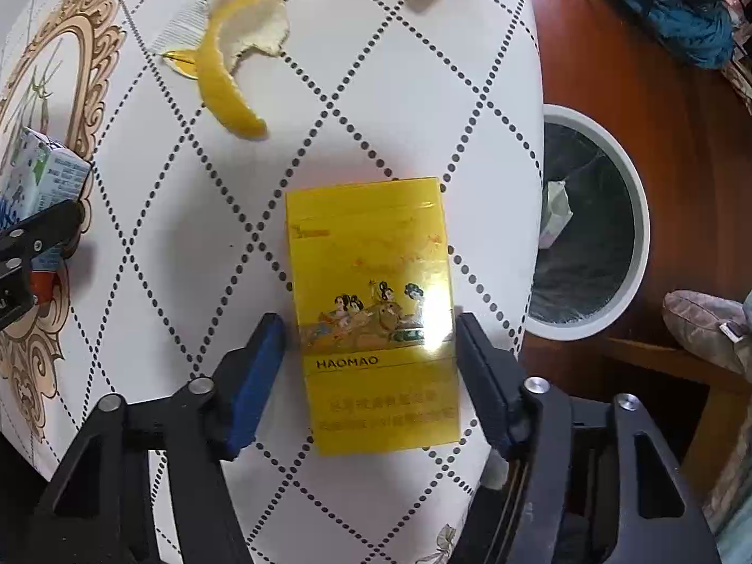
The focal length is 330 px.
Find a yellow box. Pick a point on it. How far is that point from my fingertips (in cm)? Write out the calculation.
Where the fingertips would meet: at (372, 325), depth ≈ 12.9 cm
Yellow box: at (370, 299), depth ≈ 10.9 cm
Ahead = object depth - fingertip depth = 10.9 - 12.9 = -2.0 cm
Right of the fingertips ≈ -0.1 cm
Down from the fingertips ≈ -1.5 cm
Distance = √(ahead² + right² + down²) = √((-2.0)² + (-0.1)² + (-1.5)²) = 2.5 cm
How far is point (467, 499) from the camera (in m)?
0.119
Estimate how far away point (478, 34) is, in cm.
14.1
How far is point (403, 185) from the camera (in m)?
0.113
